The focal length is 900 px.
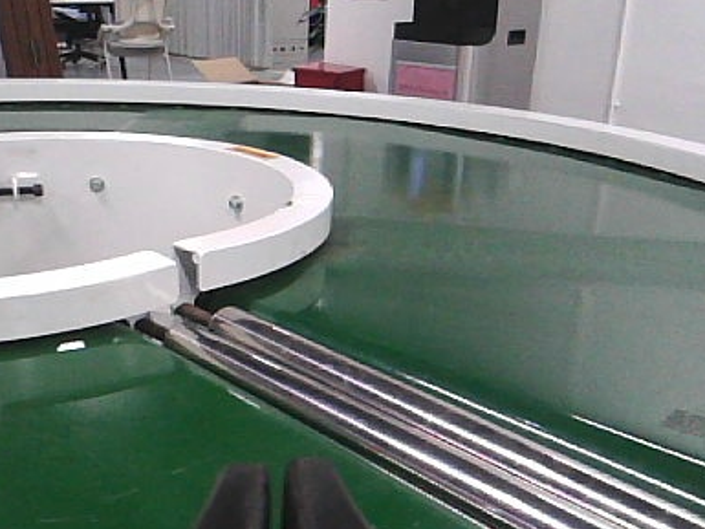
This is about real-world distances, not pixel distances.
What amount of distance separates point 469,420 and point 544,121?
3.099ft

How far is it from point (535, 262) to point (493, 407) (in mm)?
306

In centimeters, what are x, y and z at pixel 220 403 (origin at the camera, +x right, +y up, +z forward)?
(-7.8, -8.3, 53.1)

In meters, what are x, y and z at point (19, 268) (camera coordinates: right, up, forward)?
(-0.424, -0.004, 1.125)

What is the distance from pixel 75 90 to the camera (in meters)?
1.633

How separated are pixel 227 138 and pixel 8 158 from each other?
37.7 centimetres

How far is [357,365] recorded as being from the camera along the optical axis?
600 millimetres

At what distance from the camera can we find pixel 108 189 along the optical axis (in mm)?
1124

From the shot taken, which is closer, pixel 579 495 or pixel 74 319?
pixel 579 495

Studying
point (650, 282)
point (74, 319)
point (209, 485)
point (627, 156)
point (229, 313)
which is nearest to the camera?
point (209, 485)

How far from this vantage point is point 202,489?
0.442 metres

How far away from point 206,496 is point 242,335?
0.695 feet

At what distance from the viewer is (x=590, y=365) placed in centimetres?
62.0

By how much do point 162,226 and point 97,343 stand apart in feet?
1.721

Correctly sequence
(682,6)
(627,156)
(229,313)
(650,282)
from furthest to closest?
(682,6)
(627,156)
(650,282)
(229,313)

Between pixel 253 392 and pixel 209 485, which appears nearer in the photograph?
pixel 209 485

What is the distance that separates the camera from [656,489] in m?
0.475

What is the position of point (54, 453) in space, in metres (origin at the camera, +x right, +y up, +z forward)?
(-0.158, -0.100, 0.467)

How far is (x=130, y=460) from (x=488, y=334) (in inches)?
11.68

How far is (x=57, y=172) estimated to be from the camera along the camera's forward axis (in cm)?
111.1

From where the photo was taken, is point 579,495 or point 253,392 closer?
point 579,495

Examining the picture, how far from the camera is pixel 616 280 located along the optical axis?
79.5cm

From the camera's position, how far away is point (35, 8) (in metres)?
1.998
